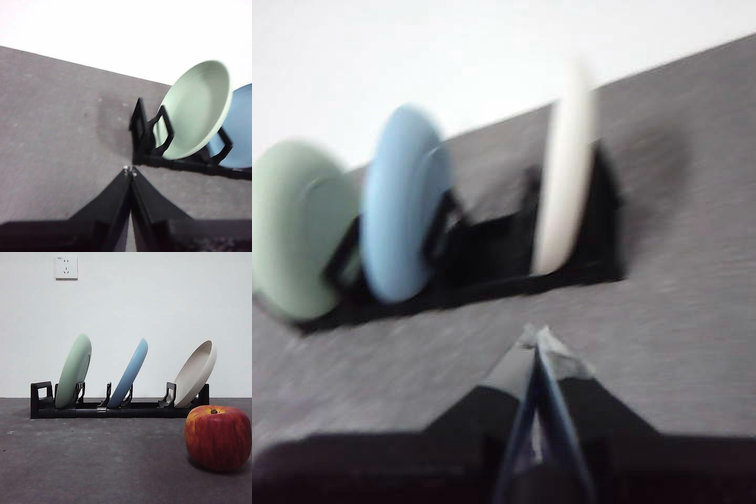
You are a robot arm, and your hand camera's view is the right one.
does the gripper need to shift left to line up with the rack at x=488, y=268 Yes.
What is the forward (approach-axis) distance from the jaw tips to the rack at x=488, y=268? Approx. 35.0 cm.
